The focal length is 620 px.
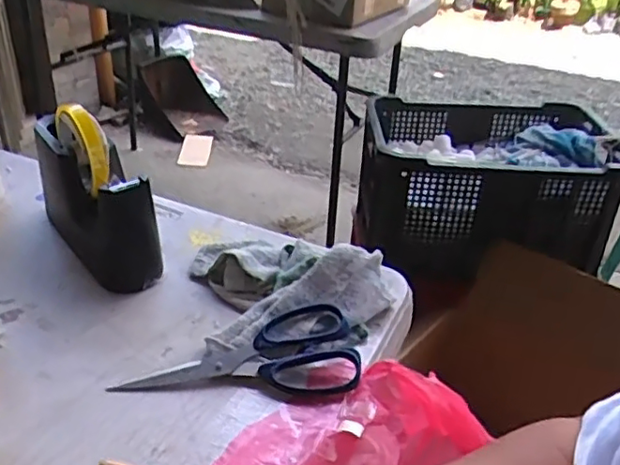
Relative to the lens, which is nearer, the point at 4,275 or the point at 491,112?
the point at 4,275

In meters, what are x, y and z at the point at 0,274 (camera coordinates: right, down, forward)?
(-0.283, 0.038, 0.557)

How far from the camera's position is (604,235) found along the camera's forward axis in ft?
4.283

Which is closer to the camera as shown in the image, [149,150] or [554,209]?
[554,209]

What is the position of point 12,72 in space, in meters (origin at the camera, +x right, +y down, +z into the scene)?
(-1.046, -0.563, 2.144)

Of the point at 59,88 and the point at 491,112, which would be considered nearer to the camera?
the point at 491,112

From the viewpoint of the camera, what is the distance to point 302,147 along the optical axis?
110.28 inches

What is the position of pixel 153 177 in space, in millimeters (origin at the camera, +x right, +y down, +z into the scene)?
(-653, -229, 2551)

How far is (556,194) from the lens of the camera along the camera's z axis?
1.233m

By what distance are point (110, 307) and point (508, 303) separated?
84.0 centimetres

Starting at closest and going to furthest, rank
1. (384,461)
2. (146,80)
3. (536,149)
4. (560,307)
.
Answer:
(384,461), (560,307), (536,149), (146,80)

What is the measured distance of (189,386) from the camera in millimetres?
455

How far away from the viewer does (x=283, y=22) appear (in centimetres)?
148.8

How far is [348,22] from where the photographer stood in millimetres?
1441

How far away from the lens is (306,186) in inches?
103.75

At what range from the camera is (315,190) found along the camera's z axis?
8.654ft

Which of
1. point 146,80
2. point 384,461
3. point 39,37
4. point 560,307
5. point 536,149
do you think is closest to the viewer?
point 384,461

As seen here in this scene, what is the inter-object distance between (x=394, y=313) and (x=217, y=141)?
7.477 feet

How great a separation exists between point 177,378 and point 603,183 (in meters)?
1.032

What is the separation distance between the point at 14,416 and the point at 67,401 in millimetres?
35

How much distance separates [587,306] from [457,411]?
0.776 m

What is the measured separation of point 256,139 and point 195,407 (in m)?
2.432

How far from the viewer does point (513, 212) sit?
4.144 feet
